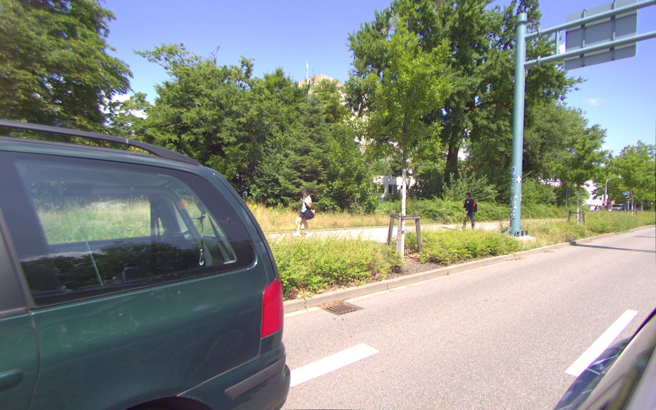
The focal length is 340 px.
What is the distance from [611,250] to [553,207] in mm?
22628

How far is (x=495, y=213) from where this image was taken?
22908 millimetres

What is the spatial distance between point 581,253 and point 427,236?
213 inches

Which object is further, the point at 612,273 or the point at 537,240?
the point at 537,240

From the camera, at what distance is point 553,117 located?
107 ft

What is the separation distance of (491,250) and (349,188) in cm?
917

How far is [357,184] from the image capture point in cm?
1763

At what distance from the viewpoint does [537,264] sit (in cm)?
844

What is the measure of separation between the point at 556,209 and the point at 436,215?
19096mm

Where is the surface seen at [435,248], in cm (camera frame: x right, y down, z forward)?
(256, 105, 774)

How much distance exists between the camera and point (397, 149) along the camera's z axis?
25.7 ft

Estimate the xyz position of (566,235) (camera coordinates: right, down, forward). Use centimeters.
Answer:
(919, 127, 1282)

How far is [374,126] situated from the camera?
767 centimetres

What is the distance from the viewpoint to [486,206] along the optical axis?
2201 centimetres

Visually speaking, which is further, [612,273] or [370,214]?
[370,214]

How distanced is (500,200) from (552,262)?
17951mm

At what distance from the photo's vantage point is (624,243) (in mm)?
13222

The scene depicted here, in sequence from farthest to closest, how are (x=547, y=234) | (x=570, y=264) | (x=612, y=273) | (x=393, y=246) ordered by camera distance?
(x=547, y=234), (x=570, y=264), (x=612, y=273), (x=393, y=246)

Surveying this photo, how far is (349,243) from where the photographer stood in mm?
6696

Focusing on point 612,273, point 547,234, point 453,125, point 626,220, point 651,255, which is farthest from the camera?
point 453,125

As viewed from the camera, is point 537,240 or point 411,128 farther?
point 537,240

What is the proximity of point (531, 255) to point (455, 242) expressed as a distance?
3.36 m

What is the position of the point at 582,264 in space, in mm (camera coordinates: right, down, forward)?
(6372, 1508, 8359)
